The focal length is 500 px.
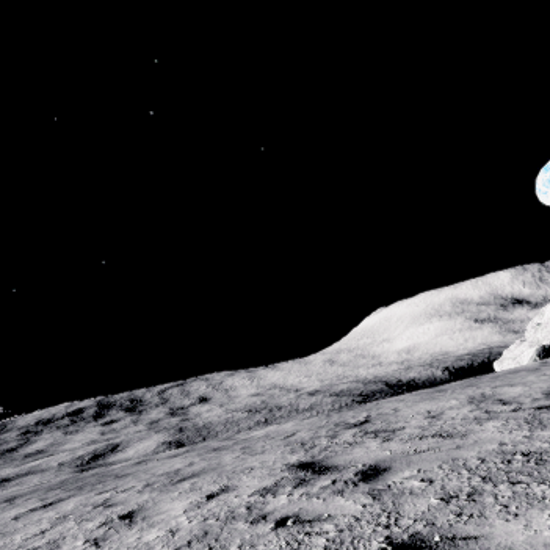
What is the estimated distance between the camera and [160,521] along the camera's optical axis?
181 inches

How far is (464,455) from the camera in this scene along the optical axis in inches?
167

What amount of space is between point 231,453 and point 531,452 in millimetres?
7587

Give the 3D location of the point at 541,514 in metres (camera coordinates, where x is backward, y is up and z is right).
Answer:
(-2.41, -1.28, 1.41)

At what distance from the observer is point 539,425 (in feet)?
15.7

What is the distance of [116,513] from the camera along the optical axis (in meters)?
5.73

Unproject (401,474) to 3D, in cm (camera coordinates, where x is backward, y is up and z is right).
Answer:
(-407, -175, 111)

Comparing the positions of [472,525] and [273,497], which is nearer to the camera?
[472,525]

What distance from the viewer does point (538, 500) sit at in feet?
8.62

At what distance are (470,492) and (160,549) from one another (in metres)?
2.31

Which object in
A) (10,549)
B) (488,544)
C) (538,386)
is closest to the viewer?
(488,544)

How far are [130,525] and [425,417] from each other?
5233 millimetres

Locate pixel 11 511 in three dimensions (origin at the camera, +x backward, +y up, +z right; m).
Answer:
(-8.78, -4.37, -4.77)

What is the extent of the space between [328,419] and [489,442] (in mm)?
9690

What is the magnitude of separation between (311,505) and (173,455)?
12.3 m

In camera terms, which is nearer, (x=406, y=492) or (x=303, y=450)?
(x=406, y=492)

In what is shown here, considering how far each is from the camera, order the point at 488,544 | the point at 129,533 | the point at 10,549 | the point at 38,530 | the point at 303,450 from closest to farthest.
the point at 488,544 < the point at 129,533 < the point at 10,549 < the point at 38,530 < the point at 303,450

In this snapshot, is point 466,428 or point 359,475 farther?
point 466,428

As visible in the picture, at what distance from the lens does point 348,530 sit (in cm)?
288

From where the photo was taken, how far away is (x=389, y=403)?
44.9ft

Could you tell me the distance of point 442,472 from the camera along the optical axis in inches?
149

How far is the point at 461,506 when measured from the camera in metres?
2.83

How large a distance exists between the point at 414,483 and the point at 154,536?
223 cm
